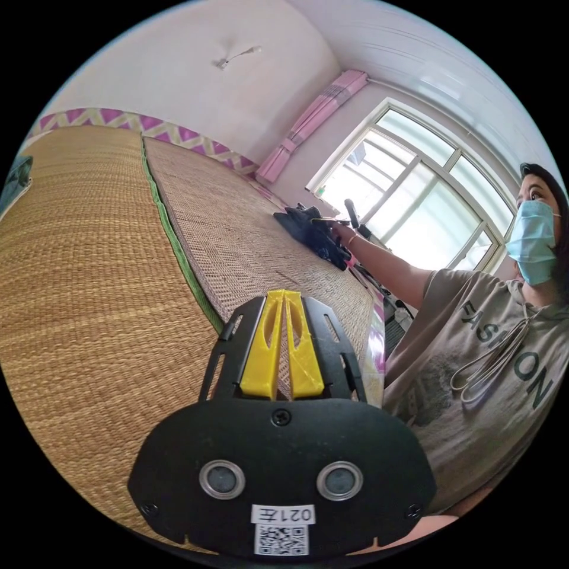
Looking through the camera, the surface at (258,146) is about 215.1cm away.
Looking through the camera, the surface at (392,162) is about 175.3cm away.
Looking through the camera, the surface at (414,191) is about 171.0cm away.
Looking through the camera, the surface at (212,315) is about 27.1cm away.
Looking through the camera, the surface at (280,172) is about 240.6cm away.
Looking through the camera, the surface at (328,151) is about 199.9cm away.
